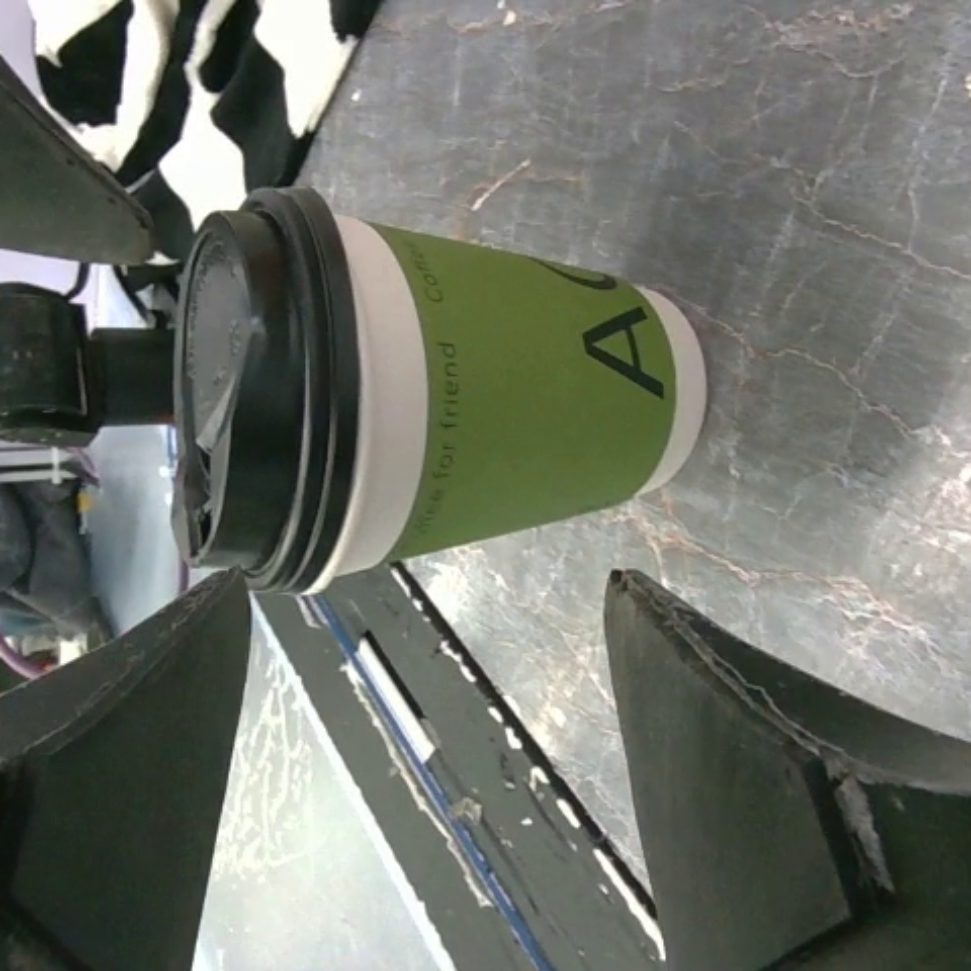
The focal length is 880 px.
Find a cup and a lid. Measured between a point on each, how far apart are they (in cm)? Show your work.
Cup: at (442, 389), depth: about 17.6 cm
Lid: at (270, 369), depth: about 16.3 cm
Gap across the image: about 3.2 cm
Depth gap = 17.6 - 16.3 = 1.3 cm
Distance = sqrt(gap across the image^2 + depth gap^2) = sqrt(3.2^2 + 1.3^2) = 3.5 cm
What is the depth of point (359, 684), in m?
0.410
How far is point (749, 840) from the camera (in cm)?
8.2
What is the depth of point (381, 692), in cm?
39.9
